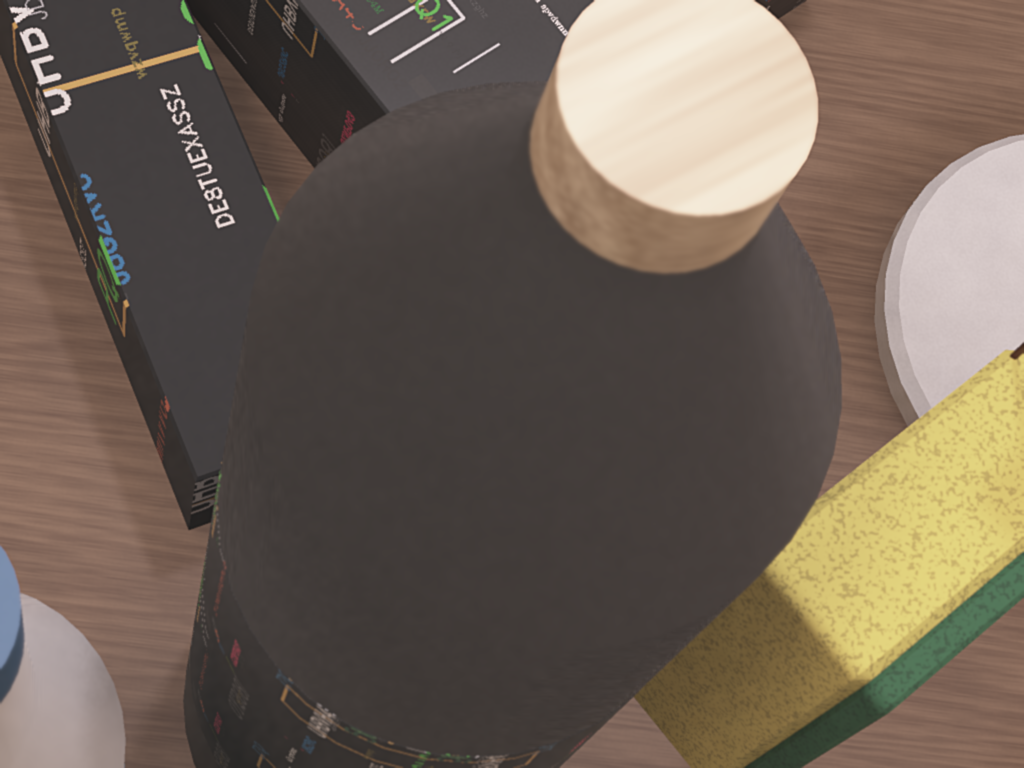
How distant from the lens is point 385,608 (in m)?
0.302

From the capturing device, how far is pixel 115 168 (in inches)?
20.50

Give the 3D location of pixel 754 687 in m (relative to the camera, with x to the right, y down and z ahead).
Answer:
(0.045, 0.056, 0.398)

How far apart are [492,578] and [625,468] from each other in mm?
26

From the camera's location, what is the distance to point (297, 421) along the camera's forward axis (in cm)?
29.4

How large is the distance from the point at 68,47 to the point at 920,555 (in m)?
0.265

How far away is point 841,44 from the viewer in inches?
24.36

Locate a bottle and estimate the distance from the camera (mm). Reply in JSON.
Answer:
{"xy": [518, 405], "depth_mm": 270}

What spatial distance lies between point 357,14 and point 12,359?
0.402ft

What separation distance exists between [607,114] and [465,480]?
6.2cm

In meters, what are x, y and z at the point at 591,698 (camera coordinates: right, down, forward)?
(0.012, 0.049, 0.338)

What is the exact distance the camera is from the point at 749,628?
0.384 metres

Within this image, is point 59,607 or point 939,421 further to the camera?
point 59,607

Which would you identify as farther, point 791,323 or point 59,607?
point 59,607

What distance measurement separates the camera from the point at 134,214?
20.36 inches

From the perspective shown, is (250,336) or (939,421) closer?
(250,336)

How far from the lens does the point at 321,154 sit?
0.564 meters

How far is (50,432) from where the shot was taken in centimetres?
53.6
